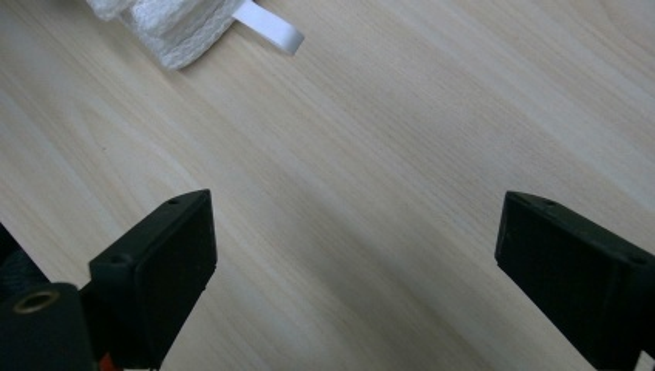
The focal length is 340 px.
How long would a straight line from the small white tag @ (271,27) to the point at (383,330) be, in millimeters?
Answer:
136 millimeters
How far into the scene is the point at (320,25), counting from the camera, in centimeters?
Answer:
14.7 centimeters
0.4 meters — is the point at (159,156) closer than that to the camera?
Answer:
yep
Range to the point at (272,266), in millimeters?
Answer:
139 millimeters
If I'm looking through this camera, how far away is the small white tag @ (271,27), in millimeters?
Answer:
148 millimeters
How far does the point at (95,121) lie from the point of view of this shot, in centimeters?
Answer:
15.6 centimeters
